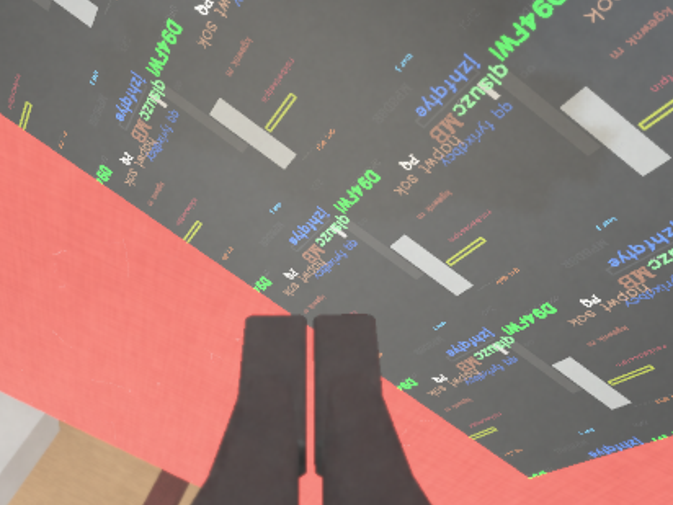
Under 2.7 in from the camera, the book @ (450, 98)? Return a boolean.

false

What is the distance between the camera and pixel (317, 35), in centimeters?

14.5 cm, roughly.

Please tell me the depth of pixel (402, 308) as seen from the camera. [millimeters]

Roughly 203 mm from the viewpoint.

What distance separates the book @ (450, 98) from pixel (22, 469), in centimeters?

Best guess: 273.2 cm.

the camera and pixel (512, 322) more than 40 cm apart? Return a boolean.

false

